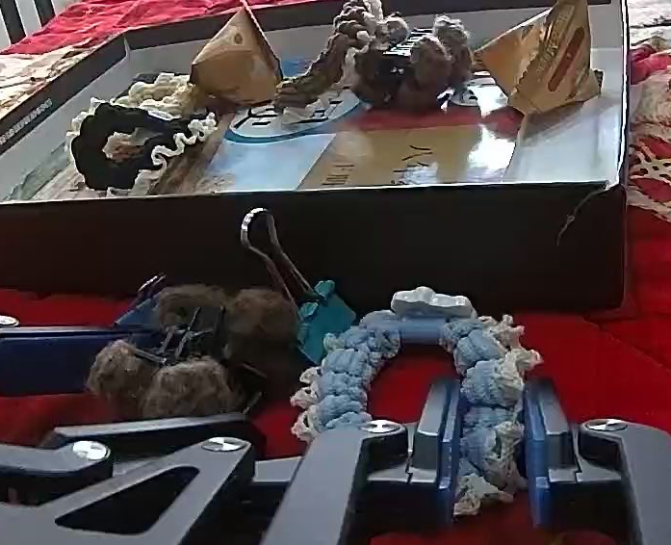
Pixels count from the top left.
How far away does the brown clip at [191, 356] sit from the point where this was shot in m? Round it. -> 0.18 meters
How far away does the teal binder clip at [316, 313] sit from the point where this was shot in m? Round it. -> 0.20 meters
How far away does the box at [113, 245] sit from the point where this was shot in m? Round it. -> 0.24 meters
